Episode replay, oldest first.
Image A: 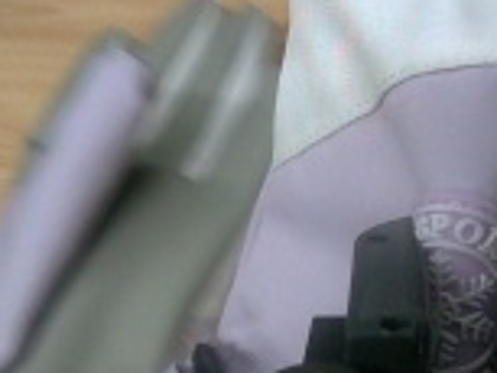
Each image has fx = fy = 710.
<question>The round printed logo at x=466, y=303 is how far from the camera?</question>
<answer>0.091 m</answer>
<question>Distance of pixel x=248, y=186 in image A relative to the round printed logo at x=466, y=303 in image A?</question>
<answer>0.157 m</answer>
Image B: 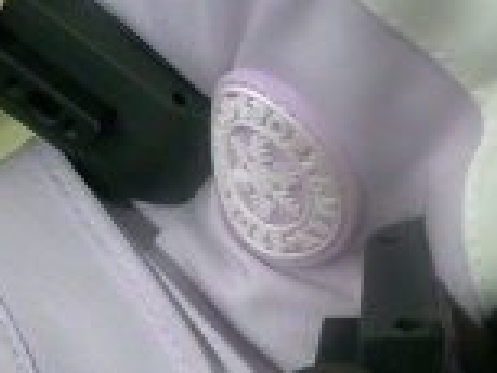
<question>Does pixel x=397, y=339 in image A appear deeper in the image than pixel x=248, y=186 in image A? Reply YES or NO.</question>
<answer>NO</answer>
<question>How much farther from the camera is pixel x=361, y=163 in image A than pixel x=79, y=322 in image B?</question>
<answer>0.027 m</answer>
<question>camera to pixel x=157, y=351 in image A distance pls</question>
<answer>0.220 m</answer>
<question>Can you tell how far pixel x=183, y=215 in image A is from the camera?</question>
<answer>0.245 m</answer>
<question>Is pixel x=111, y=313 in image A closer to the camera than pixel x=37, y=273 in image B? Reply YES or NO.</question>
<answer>NO</answer>
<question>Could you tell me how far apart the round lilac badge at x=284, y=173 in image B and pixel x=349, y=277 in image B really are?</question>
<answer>0.016 m</answer>
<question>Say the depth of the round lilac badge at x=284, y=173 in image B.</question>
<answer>0.089 m</answer>
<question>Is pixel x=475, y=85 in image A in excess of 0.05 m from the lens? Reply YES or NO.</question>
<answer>YES</answer>
